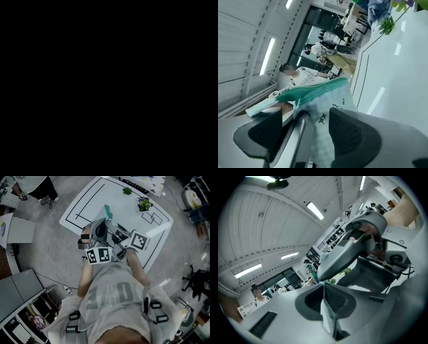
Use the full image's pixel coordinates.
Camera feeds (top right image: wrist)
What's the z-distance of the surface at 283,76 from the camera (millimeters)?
3723 mm
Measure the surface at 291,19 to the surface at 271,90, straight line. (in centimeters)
326 cm
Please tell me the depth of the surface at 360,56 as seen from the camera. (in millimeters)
544 mm
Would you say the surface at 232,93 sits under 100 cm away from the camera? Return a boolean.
false
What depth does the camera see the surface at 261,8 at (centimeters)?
122 cm
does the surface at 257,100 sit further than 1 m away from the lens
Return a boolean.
true
